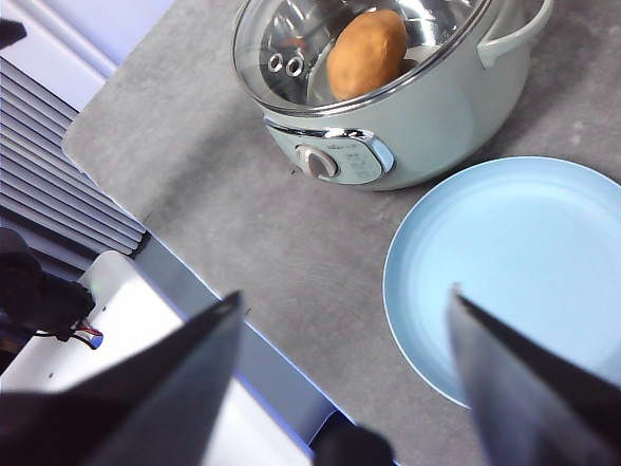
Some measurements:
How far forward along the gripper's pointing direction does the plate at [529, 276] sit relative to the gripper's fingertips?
20.7cm
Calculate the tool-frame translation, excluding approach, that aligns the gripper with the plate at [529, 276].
right by 14.1cm, down by 10.7cm
